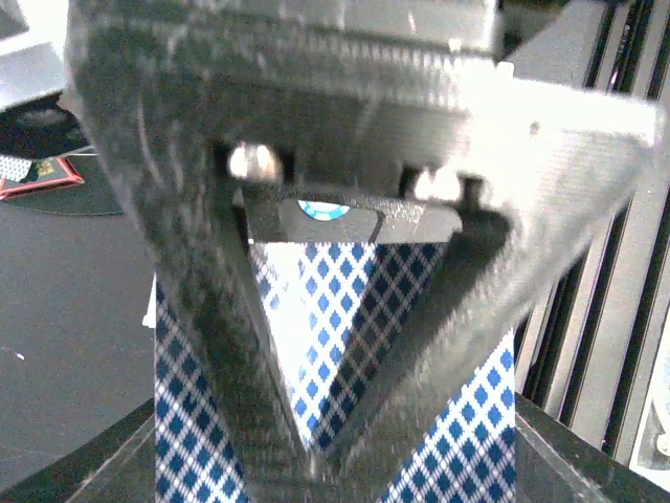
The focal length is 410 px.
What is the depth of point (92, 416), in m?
0.277
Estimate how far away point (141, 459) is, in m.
0.063
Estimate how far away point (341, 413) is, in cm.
7.5
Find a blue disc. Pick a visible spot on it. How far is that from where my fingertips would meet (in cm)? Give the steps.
Where the fingertips would meet: pixel (339, 396), depth ≈ 9.6 cm
Blue disc: pixel (325, 212), depth ≈ 28.3 cm
Ahead = object depth − fingertip depth = 28.3 − 9.6 = 18.7 cm
Right of the fingertips ≈ -0.8 cm
Down from the fingertips ≈ -6.2 cm
Straight-line distance = √(ahead² + right² + down²) = √(18.7² + (-0.8)² + (-6.2)²) = 19.7 cm
